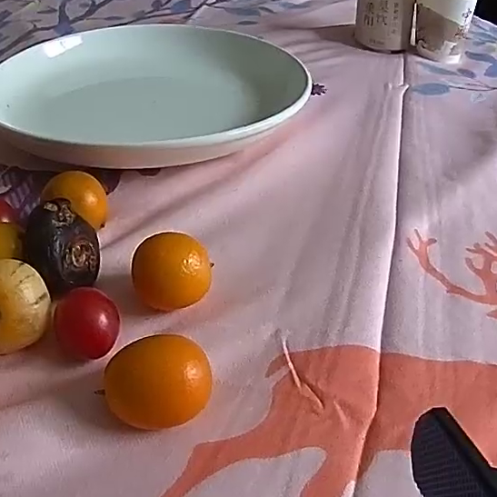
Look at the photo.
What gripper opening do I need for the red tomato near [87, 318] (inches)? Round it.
roughly 1 in
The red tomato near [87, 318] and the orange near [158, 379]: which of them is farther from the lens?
Farther: the red tomato
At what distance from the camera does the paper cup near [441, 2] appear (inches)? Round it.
The camera is 19 in from the paper cup near [441, 2].
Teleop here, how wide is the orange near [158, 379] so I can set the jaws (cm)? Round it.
roughly 4 cm
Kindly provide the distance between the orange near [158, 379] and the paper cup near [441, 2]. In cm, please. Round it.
My estimate is 50 cm.
